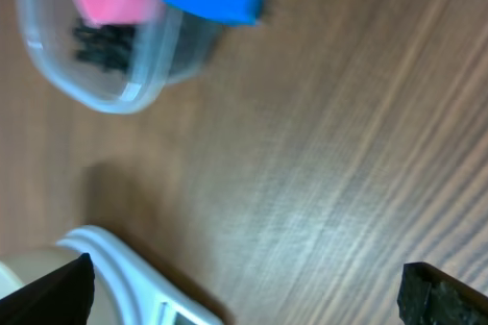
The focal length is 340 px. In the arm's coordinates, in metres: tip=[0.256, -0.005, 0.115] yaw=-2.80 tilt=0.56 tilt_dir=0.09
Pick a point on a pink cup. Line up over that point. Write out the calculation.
Pink cup: at (113, 2)
Going straight down, the gripper lands at: (365, 160)
Error right in the picture: about -0.133 m
Error up in the picture: about 0.086 m
Picture right, in the arm's axes = (cos(yaw), sin(yaw)) = (cos(-2.80), sin(-2.80)) = (-0.942, -0.335)
Picture up, in the arm's axes = (-sin(yaw), cos(yaw)) = (0.335, -0.942)
Move = error right * picture right + error up * picture up = -0.133 * (-0.942, -0.335) + 0.086 * (0.335, -0.942) = (0.154, -0.036) m
Target = tip + move = (0.256, -0.005) + (0.154, -0.036) = (0.410, -0.041) m
Distance to move = sqrt(0.154^2 + (-0.036)^2) = 0.158 m
Lined up before the move (within 0.02 m)? 0.158 >= 0.02, so no
